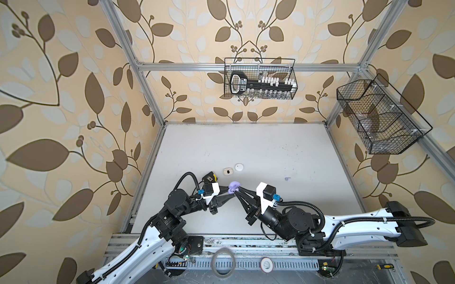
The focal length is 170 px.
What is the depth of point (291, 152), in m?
1.068
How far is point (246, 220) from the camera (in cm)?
53.2
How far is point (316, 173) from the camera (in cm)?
97.7
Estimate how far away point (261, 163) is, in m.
1.022
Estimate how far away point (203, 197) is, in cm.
52.9
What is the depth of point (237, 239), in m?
0.776
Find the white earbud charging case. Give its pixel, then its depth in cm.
(239, 167), 98.4 cm
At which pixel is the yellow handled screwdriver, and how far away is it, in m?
(379, 267), 0.695 m
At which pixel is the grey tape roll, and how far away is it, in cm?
(224, 250), 69.8 cm
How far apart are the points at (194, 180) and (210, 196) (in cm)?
6.9
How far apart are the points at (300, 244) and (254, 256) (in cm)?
32.0
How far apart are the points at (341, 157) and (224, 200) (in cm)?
87.4
